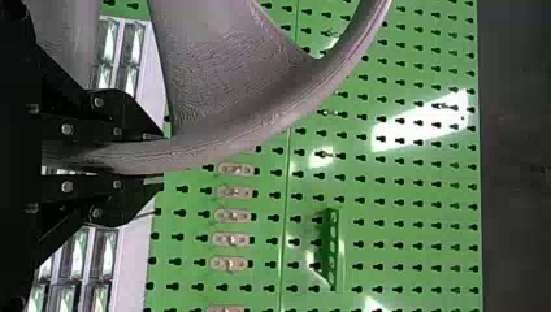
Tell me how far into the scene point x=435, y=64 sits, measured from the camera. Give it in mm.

720 mm

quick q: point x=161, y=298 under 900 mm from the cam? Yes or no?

Yes

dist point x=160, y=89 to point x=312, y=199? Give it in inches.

15.6 in

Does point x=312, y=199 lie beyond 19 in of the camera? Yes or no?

Yes

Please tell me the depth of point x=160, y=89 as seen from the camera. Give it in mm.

563 mm

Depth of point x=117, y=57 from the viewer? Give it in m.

0.459 m

